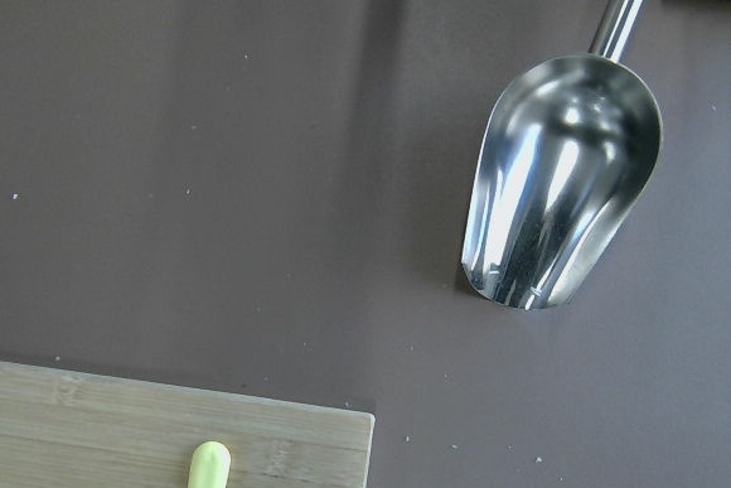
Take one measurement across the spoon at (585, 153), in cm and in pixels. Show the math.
Physical size ~ 9.4 cm
Endpoints: (495, 108), (644, 183)
Size in the image = sqrt((644 - 495)**2 + (183 - 108)**2) = 167 px
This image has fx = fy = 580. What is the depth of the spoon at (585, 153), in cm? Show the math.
Depth = focal length * physical size / size in the image = 580 * 9.4 / 167 = 32.6 cm
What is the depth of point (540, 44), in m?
0.372
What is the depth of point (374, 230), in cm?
36.7
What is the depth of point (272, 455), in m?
0.344
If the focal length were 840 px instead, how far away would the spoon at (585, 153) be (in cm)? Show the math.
Depth = focal length * physical size / size in the image = 840 * 9.4 / 167 = 47.3 cm
